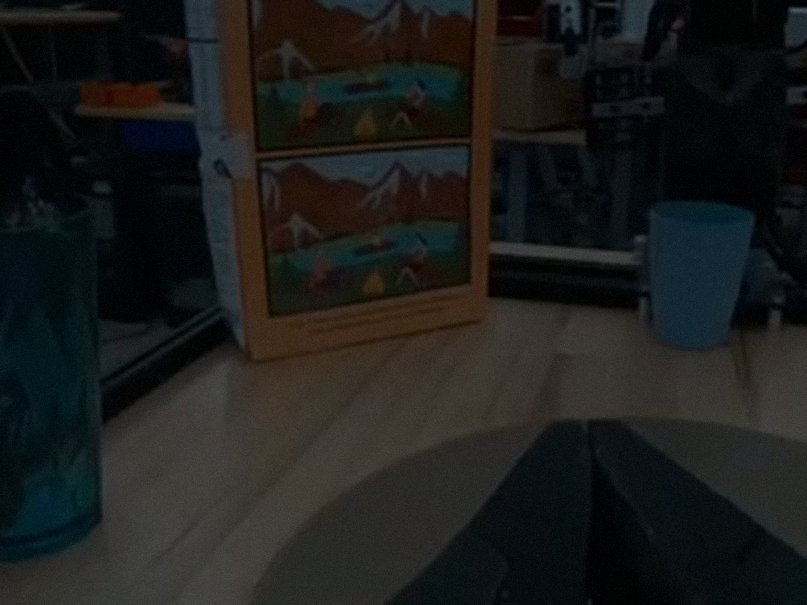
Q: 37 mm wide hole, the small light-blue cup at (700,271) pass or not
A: no
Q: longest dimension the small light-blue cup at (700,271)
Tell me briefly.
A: That's around 119 mm.
